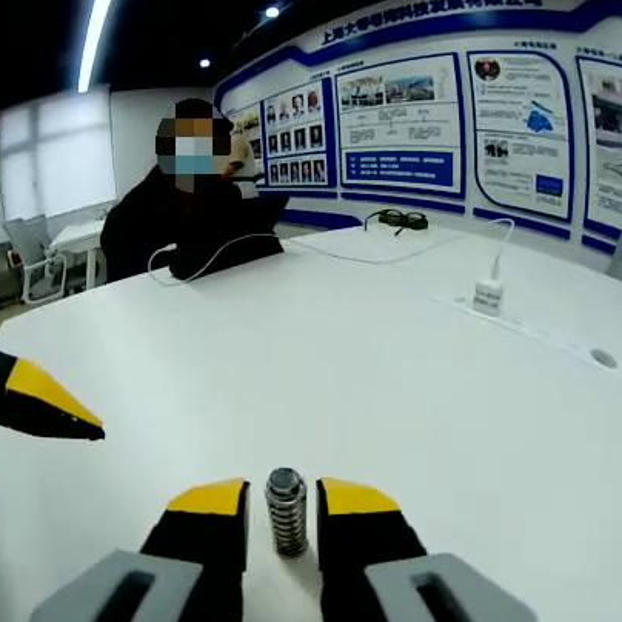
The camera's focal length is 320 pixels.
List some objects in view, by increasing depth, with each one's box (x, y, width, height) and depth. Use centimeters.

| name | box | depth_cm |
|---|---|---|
| metal spring shock absorber | [265, 468, 43, 91] | 10.4 |
| white power adapter | [473, 219, 41, 98] | 32.8 |
| black laptop | [169, 196, 120, 84] | 53.5 |
| black glasses | [363, 209, 65, 27] | 91.1 |
| white desk | [49, 219, 56, 70] | 157.5 |
| gray office chair | [3, 216, 63, 89] | 179.9 |

